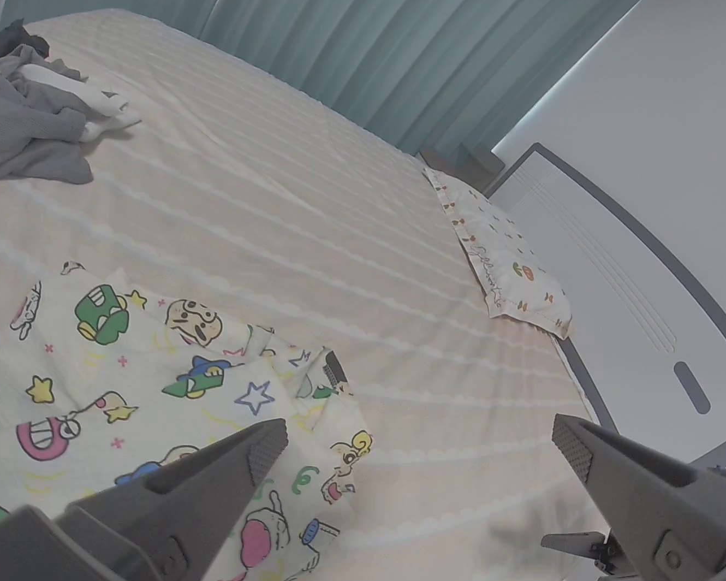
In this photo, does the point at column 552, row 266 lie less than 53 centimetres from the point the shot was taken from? no
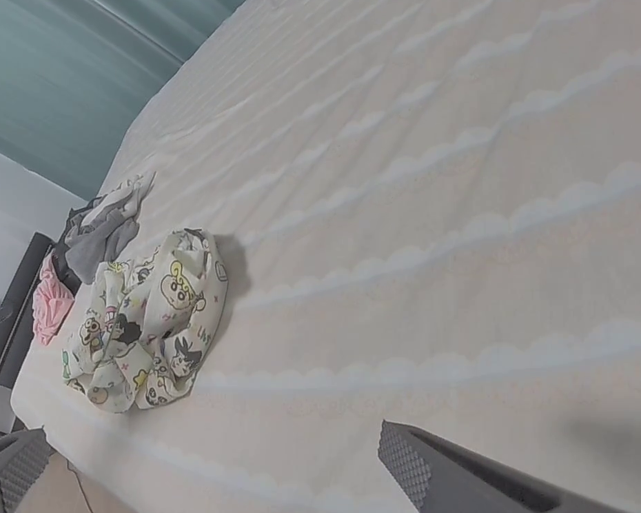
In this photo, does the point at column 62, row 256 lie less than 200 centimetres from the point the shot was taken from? yes
